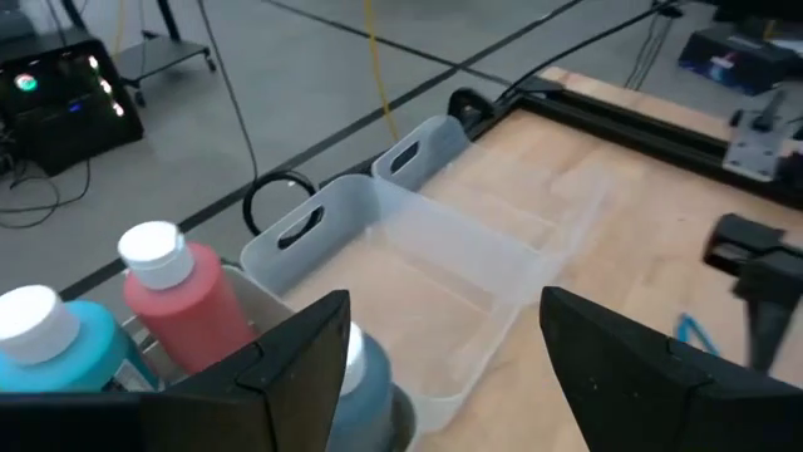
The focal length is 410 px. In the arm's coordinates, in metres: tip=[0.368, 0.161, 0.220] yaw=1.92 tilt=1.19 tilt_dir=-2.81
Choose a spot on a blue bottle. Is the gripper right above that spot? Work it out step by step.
Blue bottle: pixel (68, 350)
Going straight down, the gripper lands: below the picture
Error right in the picture ≈ -0.161 m
Error up in the picture ≈ 0.032 m
Picture right, in the arm's axes = (cos(yaw), sin(yaw)) = (cos(1.92), sin(1.92)) = (-0.342, 0.940)
Picture up, in the arm's axes = (-sin(yaw), cos(yaw)) = (-0.940, -0.342)
Move = error right × picture right + error up × picture up = -0.161 × (-0.342, 0.940) + 0.032 × (-0.940, -0.342) = (0.025, -0.162) m
Target = tip + move = (0.368, 0.161) + (0.025, -0.162) = (0.393, -0.001) m
Distance to move = √(0.025² + (-0.162)²) = 0.164 m
Lined up (within 0.02 m)? 0.164 ≥ 0.02, so no
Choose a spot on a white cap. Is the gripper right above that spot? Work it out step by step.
White cap: pixel (40, 327)
Going straight down, the gripper lands: below the picture
Error right in the picture ≈ -0.162 m
Error up in the picture ≈ 0.031 m
Picture right, in the arm's axes = (cos(yaw), sin(yaw)) = (cos(1.92), sin(1.92)) = (-0.342, 0.940)
Picture up, in the arm's axes = (-sin(yaw), cos(yaw)) = (-0.940, -0.342)
Move = error right × picture right + error up × picture up = -0.162 × (-0.342, 0.940) + 0.031 × (-0.940, -0.342) = (0.026, -0.163) m
Target = tip + move = (0.368, 0.161) + (0.026, -0.163) = (0.394, -0.002) m
Distance to move = √(0.026² + (-0.163)²) = 0.165 m
Lined up (within 0.02 m)? 0.165 ≥ 0.02, so no
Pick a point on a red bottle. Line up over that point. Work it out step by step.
Red bottle: pixel (177, 289)
Going straight down, the gripper lands: below the picture
Error right in the picture ≈ -0.124 m
Error up in the picture ≈ 0.068 m
Picture right, in the arm's axes = (cos(yaw), sin(yaw)) = (cos(1.92), sin(1.92)) = (-0.342, 0.940)
Picture up, in the arm's axes = (-sin(yaw), cos(yaw)) = (-0.940, -0.342)
Move = error right × picture right + error up × picture up = -0.124 × (-0.342, 0.940) + 0.068 × (-0.940, -0.342) = (-0.022, -0.140) m
Target = tip + move = (0.368, 0.161) + (-0.022, -0.140) = (0.346, 0.021) m
Distance to move = √((-0.022)² + (-0.140)²) = 0.142 m
Lined up already (within 0.02 m)? 0.142 ≥ 0.02, so no
